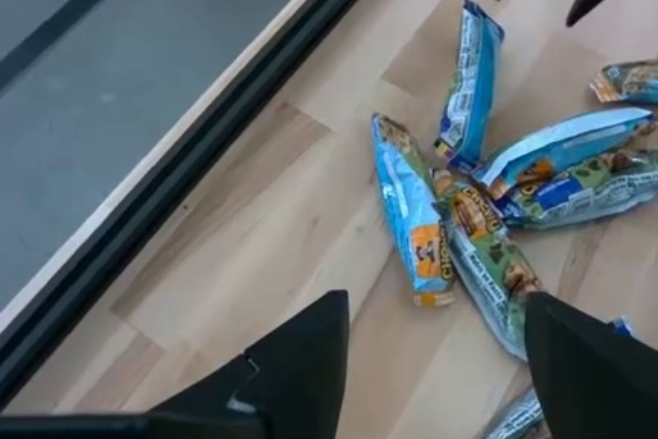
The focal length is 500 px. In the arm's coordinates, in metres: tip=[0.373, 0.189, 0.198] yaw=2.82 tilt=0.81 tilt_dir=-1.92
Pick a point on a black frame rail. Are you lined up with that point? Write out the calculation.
Black frame rail: at (8, 365)
Spot straight below the gripper: (402, 407)
Error right in the image ≈ -0.214 m
Error up in the image ≈ 0.018 m
Image right, in the arm's axes = (cos(yaw), sin(yaw)) = (cos(2.82), sin(2.82)) = (-0.949, 0.316)
Image up, in the arm's axes = (-sin(yaw), cos(yaw)) = (-0.316, -0.949)
Move = error right × image right + error up × image up = -0.214 × (-0.949, 0.316) + 0.018 × (-0.316, -0.949) = (0.197, -0.085) m
Goal = tip + move = (0.373, 0.189) + (0.197, -0.085) = (0.570, 0.104) m
Distance to move = √(0.197² + (-0.085)²) = 0.215 m
Lined up (within 0.02 m)? 0.215 ≥ 0.02, so no
